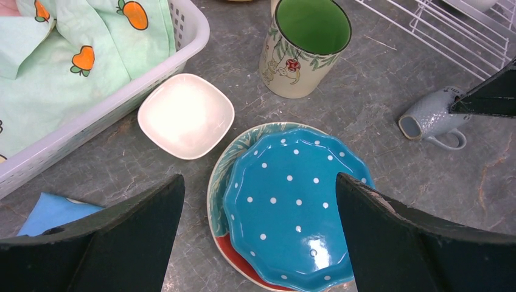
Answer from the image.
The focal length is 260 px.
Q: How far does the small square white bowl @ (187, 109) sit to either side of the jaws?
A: left 0.096m
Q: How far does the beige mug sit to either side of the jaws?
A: right 0.073m
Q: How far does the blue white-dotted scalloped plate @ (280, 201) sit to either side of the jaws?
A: right 0.025m
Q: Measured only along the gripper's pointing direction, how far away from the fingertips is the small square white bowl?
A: roughly 0.178m
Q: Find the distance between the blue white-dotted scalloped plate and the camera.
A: roughly 0.331m
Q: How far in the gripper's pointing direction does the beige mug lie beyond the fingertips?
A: roughly 0.295m
